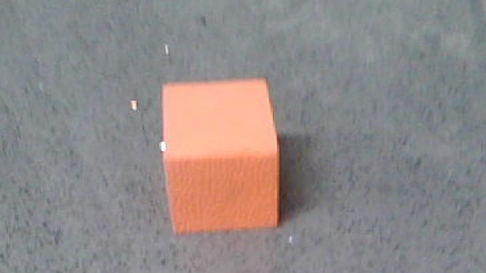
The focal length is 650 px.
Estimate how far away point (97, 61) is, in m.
0.480
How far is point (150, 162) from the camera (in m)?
0.411
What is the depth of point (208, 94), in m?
0.361
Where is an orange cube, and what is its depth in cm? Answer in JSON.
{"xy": [221, 150], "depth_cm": 33.2}
